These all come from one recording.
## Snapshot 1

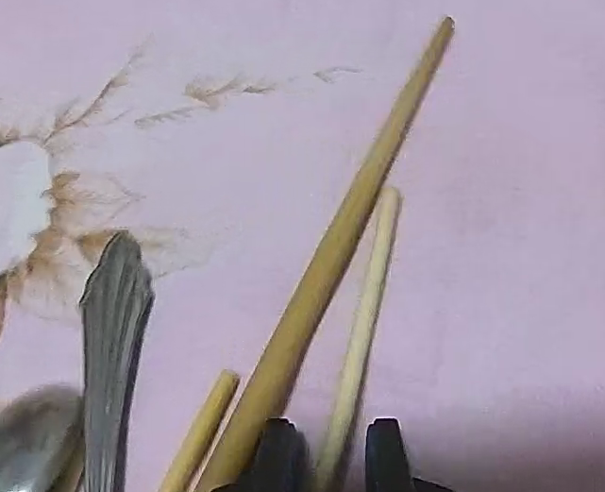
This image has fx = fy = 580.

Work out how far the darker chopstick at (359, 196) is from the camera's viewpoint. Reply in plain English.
The darker chopstick at (359, 196) sits about 15.9 cm away.
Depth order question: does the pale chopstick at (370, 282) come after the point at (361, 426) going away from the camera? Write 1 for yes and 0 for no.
1
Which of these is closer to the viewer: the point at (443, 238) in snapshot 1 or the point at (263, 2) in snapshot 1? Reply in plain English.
It's the point at (443, 238) in snapshot 1.
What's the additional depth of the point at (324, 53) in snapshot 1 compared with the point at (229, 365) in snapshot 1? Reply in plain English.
5.9 cm behind.
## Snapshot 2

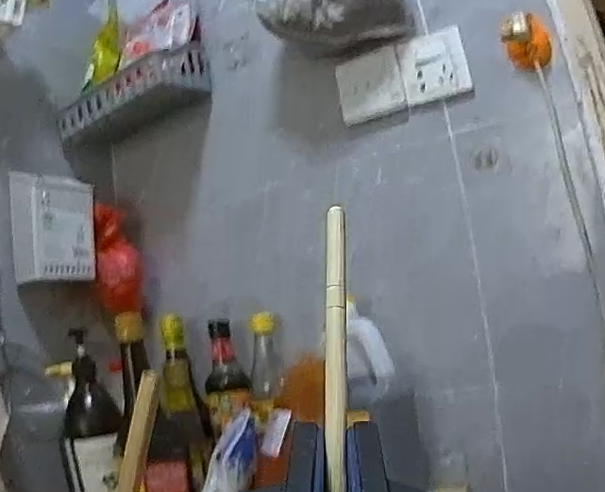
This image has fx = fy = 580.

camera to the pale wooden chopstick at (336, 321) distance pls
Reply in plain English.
Its depth is about 16.4 cm.
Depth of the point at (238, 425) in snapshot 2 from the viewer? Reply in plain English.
Its depth is about 64.1 cm.
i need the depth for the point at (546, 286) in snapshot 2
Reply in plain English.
Close to 60.4 cm.
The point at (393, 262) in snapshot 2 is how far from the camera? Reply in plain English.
Maybe 70.0 cm.
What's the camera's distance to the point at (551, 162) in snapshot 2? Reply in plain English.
Roughly 60.6 cm.
